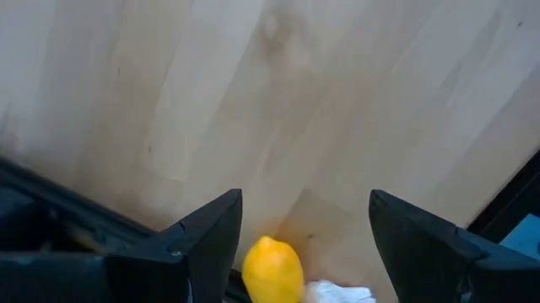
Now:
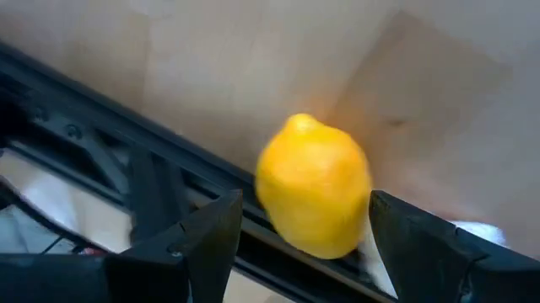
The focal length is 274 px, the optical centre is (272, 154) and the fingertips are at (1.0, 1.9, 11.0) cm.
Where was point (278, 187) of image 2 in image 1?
[256, 279]
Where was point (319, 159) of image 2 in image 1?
[275, 260]
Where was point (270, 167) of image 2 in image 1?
[252, 267]
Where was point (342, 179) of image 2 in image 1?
[288, 270]
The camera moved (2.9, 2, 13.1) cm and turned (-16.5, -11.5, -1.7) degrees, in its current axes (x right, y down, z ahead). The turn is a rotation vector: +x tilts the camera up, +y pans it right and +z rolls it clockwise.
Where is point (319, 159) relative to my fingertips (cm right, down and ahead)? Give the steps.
Same point in image 1: (275, 260)
Lens distortion: small, but the point shifts too little to triangulate reliably
Depth ≈ 11.5 cm
Right of the camera = (x − centre x) × depth ÷ focal length = (319 − 272) × 11.5 ÷ 274 = 2.0 cm
Down from the camera = (y − centre y) × depth ÷ focal length = (159 − 154) × 11.5 ÷ 274 = 0.2 cm
Offset = (right, down, depth) − fingertips = (2.0, 0.2, 11.5) − (1.0, 1.9, 11.0) = (1.0, -1.7, 0.5) cm
Between the fingers? maybe
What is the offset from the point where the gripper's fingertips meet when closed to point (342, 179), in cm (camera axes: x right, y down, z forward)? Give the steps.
Same point in image 1: (288, 270)
Lens distortion: small
Corrected for the turn = (288, 270) rotated by (16.5, 11.5, 1.7) degrees = (339, 188)
Disparity in y = 188 − 179 = 9 px, too small to triangulate
Depth ≈ 11.5 cm
Right of the camera = (x − centre x) × depth ÷ focal length = (342 − 272) × 11.5 ÷ 274 = 2.9 cm
Down from the camera = (y − centre y) × depth ÷ focal length = (179 − 154) × 11.5 ÷ 274 = 1.0 cm
Offset = (right, down, depth) − fingertips = (2.9, 1.0, 11.5) − (1.0, 1.9, 11.0) = (1.9, -0.9, 0.5) cm
Between the fingers? maybe
